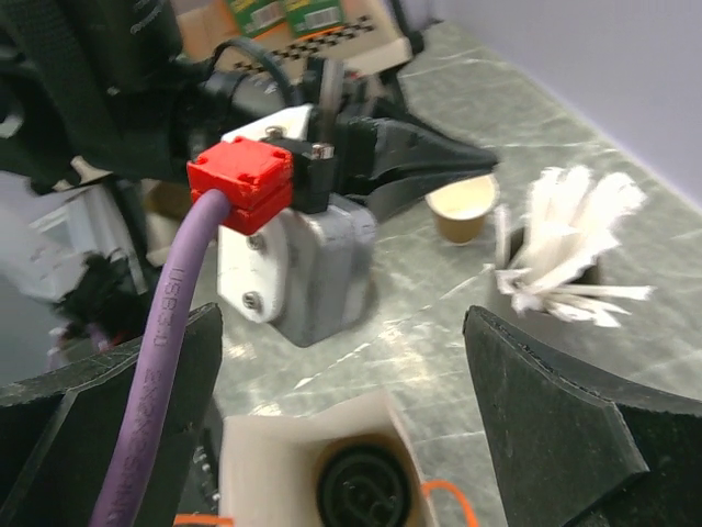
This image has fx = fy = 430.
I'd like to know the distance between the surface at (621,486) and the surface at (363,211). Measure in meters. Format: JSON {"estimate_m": 0.087}
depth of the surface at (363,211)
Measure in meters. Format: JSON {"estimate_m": 0.125}
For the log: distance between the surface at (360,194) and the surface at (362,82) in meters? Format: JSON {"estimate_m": 0.061}
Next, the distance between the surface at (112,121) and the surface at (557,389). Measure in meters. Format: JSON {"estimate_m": 0.191}
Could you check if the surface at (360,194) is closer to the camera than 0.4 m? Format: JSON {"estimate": true}
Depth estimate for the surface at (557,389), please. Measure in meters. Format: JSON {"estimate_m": 0.080}
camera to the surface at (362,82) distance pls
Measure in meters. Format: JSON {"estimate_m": 0.201}
